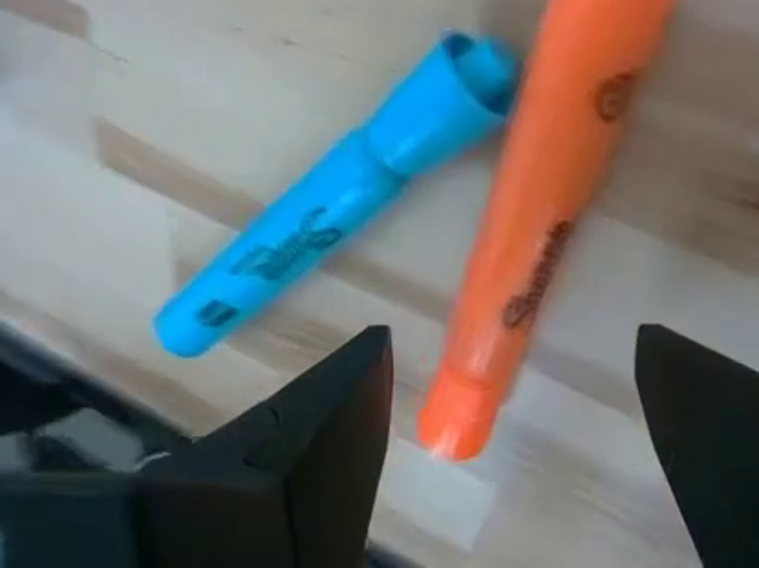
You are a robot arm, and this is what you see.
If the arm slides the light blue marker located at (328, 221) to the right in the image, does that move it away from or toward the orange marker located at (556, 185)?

Toward.

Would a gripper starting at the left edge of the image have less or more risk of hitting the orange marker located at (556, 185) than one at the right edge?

Less.

